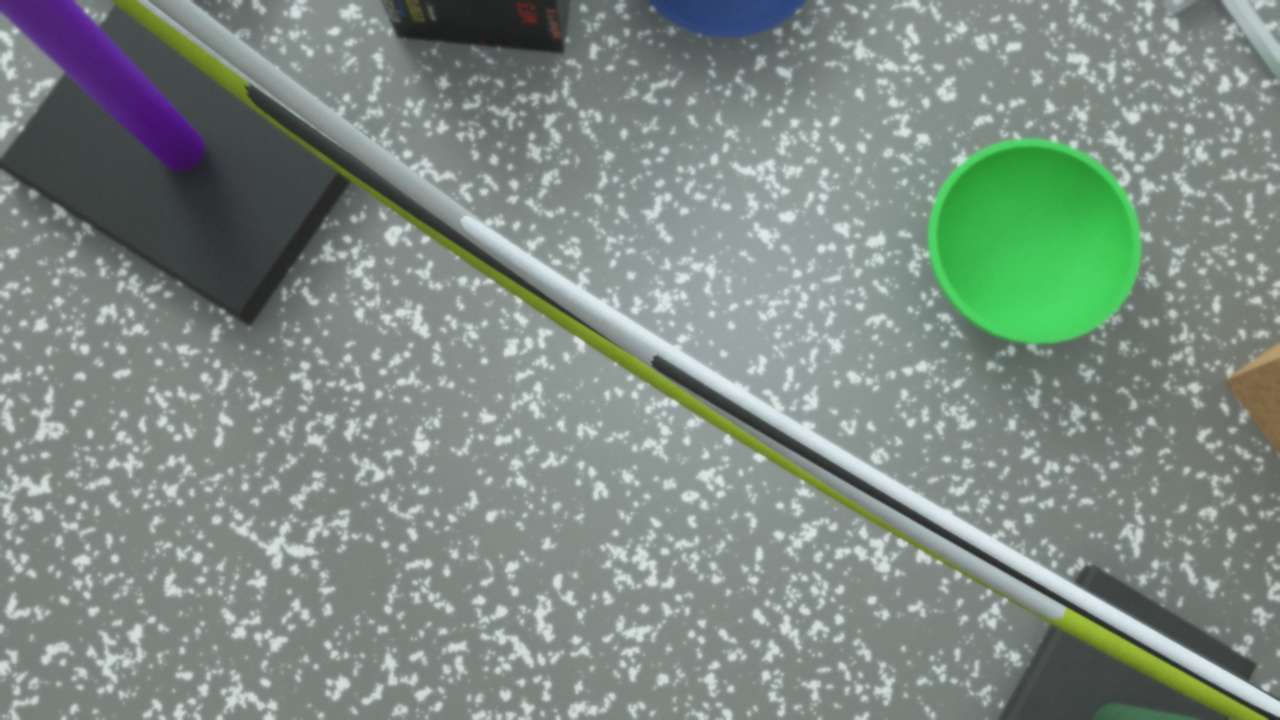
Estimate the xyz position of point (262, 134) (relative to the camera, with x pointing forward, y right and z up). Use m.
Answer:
(0.541, -0.154, 0.092)

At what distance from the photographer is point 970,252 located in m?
0.541

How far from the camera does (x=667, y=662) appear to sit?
0.514 metres

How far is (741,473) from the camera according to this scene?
1.733 ft

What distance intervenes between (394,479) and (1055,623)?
0.276m

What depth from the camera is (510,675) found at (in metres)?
0.514

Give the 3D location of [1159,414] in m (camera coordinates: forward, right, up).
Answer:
(0.532, 0.209, -0.022)

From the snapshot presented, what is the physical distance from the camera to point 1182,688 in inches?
12.94

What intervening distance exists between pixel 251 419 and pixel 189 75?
14.5 cm

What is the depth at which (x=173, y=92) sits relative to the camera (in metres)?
0.544

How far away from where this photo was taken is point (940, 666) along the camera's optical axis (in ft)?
1.685

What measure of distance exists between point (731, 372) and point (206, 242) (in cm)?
21.8

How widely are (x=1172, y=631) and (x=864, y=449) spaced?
0.133 m

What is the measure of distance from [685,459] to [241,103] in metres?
0.233

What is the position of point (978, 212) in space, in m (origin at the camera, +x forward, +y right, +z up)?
(0.543, 0.139, 0.060)

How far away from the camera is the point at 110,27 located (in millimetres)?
550

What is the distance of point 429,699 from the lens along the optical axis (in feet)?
1.681

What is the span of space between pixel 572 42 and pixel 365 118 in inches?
3.67
